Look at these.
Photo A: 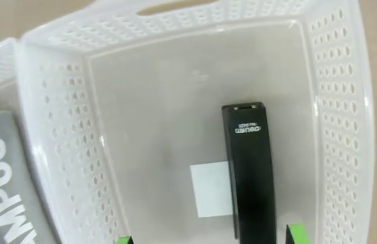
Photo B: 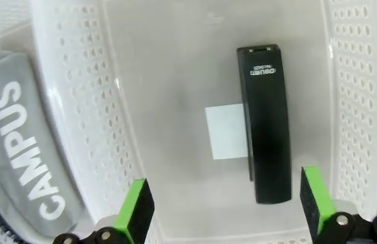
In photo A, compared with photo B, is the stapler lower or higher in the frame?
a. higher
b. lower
b. lower
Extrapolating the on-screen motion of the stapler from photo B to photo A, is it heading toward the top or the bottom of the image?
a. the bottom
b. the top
a. the bottom
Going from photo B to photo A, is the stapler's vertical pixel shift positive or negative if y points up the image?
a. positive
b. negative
b. negative
